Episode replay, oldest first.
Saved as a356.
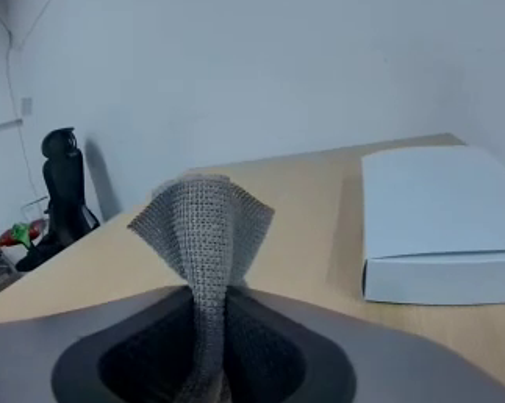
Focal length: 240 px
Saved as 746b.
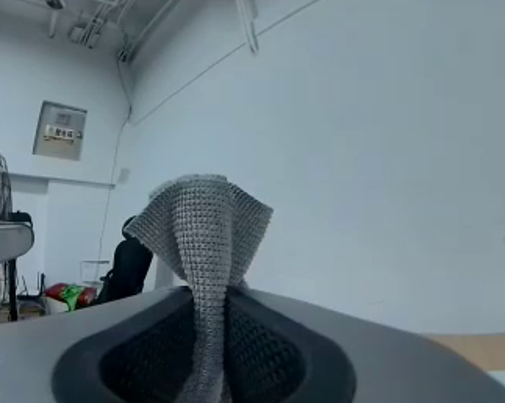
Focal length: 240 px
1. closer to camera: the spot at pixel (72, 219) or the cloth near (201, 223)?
cloth near (201, 223)
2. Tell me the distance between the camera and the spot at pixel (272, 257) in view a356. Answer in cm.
35.5
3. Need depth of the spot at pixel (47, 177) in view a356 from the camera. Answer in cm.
95.9
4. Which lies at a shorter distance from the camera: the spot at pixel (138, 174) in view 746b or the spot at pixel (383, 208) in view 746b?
spot at pixel (383, 208) in view 746b
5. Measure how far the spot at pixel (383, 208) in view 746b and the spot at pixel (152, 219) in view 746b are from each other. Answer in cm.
79.7
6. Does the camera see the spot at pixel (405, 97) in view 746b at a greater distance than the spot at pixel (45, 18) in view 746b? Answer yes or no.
no
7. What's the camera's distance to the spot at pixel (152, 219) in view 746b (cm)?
10.2
